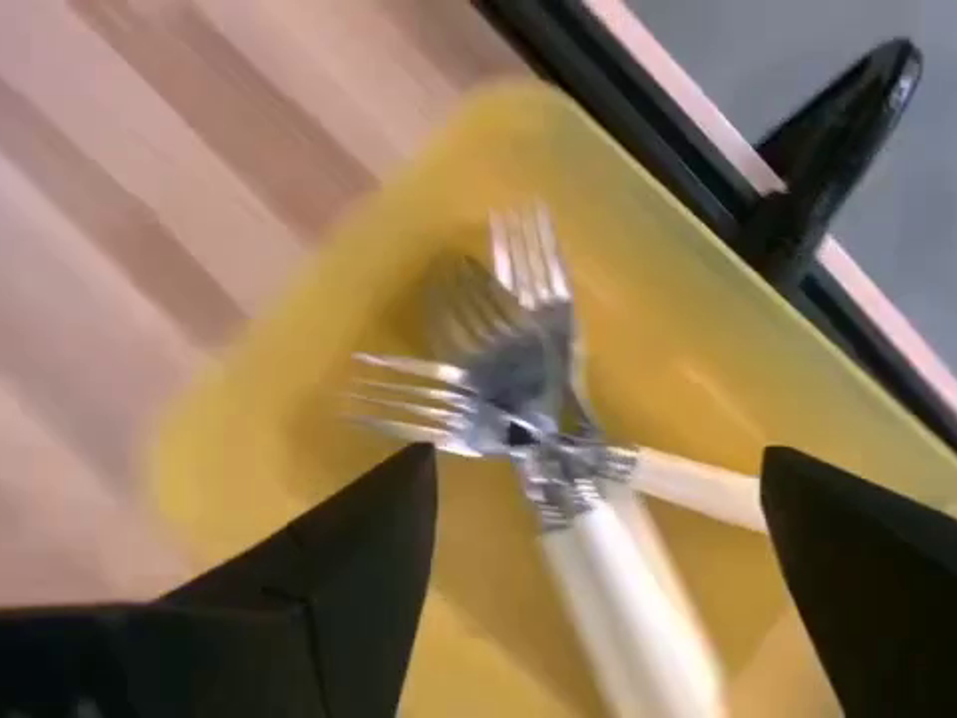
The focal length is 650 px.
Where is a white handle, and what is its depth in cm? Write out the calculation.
Position in the image: (646, 655)
Opposite edges: (583, 641), (671, 604)
Size in the image = sqrt((671 - 583)**2 + (641 - 604)**2) = 95 px
True size ~ 2.9 cm
Depth = focal length * true size / size in the image = 650 * 2.9 / 95 = 19.8 cm
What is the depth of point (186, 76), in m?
0.194
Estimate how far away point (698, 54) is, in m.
0.931
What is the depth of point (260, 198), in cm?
19.6
